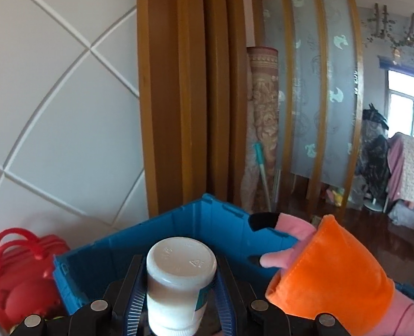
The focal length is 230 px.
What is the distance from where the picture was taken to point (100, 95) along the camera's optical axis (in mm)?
621

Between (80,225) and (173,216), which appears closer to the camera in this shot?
(173,216)

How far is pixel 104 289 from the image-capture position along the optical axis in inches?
16.25

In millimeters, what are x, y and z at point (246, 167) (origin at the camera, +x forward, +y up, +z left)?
(1098, 6, -192)

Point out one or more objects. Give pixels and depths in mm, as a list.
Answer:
- blue crate (125,256): 446 mm
- red toy case (13,282): 337 mm
- plush pig (332,286): 140 mm
- small white bottle (179,286): 88 mm

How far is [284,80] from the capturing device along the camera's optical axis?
1270 mm

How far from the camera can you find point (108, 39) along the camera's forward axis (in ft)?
1.94

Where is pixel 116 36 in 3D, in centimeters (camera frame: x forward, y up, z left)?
(61.2, 43.7, 27.1)

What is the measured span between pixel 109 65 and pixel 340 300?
0.76 meters

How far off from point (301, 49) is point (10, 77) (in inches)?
55.96

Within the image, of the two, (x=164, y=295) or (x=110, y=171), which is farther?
(x=110, y=171)

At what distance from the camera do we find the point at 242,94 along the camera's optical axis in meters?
0.94

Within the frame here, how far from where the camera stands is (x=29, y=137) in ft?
1.55

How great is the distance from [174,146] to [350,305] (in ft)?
2.23

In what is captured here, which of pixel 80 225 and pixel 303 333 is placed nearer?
pixel 303 333

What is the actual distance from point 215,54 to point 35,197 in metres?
0.75

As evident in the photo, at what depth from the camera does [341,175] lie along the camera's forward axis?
1232 millimetres

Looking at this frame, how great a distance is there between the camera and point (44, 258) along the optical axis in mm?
413
